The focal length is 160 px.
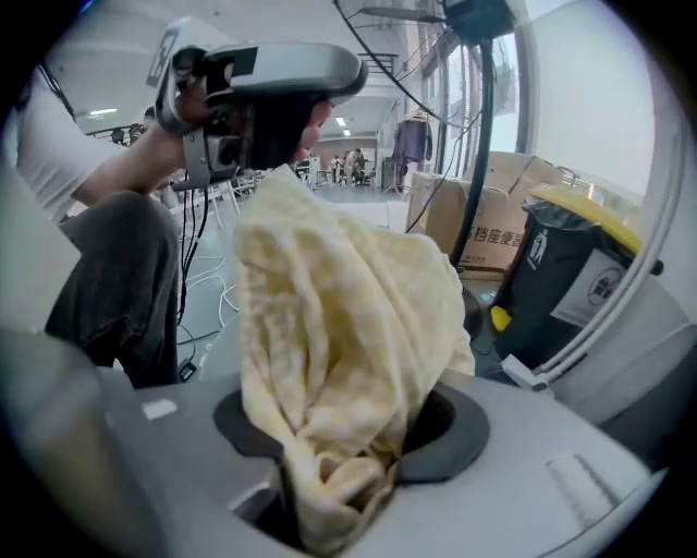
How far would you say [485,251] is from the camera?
670mm

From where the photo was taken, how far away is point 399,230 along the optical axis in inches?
51.17

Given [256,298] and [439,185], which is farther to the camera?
[439,185]

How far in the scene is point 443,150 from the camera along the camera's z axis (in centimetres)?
170.0

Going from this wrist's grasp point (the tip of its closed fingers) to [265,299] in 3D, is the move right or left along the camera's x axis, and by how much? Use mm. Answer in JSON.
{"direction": "left", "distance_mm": 31}

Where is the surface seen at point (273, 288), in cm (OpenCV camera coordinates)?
(-3.4, 0.4, 7.3)

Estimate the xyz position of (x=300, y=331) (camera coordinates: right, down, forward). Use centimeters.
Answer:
(-2.0, 2.2, 6.8)

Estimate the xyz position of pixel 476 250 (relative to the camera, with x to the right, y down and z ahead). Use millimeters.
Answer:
(628, -147, 676)

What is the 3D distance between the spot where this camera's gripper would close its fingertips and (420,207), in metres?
0.838

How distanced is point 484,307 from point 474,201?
1.614ft

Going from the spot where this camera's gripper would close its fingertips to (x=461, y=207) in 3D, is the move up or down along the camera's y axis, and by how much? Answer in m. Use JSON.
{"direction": "up", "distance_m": 0.356}

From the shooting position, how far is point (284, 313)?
70 mm

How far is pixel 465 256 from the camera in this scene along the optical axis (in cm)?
70.9

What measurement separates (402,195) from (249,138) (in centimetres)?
307.2

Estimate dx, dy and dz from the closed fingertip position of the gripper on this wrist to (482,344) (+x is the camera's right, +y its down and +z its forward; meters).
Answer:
(0.505, 0.183, 0.376)

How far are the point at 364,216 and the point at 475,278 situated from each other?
119.8 cm

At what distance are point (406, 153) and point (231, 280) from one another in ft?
9.043

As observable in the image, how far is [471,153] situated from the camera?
1193mm

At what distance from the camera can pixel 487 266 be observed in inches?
28.24

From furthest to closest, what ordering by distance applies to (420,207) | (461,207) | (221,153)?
(420,207), (461,207), (221,153)

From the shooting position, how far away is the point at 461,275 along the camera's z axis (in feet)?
2.543

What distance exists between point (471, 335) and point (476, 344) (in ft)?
0.165

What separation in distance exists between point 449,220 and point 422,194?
20.0 cm

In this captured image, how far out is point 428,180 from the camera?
60.6cm

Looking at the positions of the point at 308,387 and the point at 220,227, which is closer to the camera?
the point at 308,387

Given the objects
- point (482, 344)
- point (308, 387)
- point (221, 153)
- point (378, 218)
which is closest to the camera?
point (308, 387)
